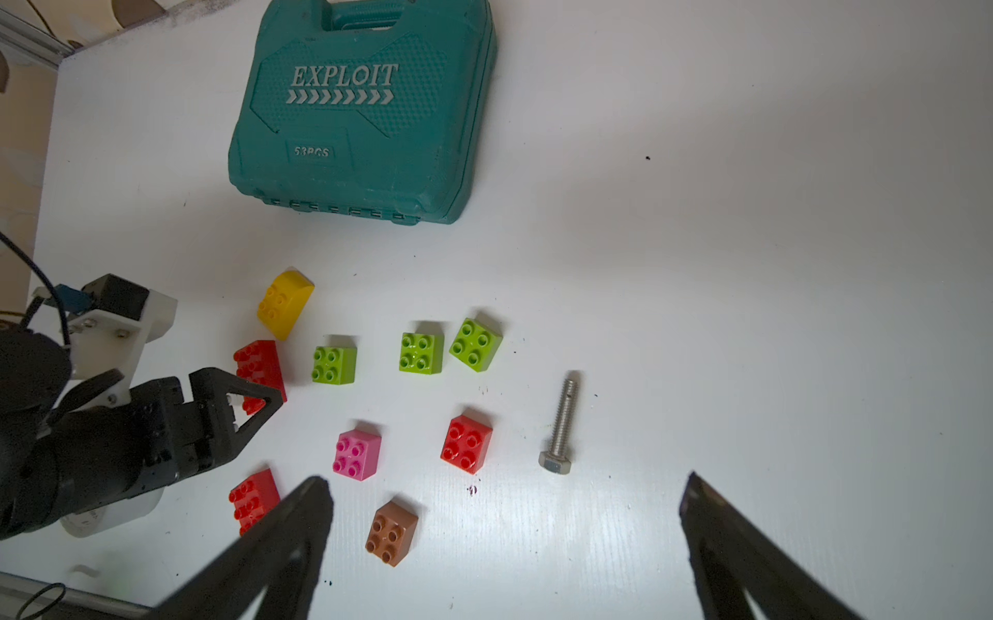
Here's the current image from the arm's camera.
The side of the image the grey bolt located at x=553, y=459 must move toward to reach the pink brick located at x=357, y=457 is the left.
In this image, the closer of the red square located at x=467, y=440 and the green case located at x=357, y=130 to the gripper's fingertips is the red square.
Along the image's vertical axis, the pink brick located at x=357, y=457 is displaced from the green case located at x=357, y=130 in this direction: down.
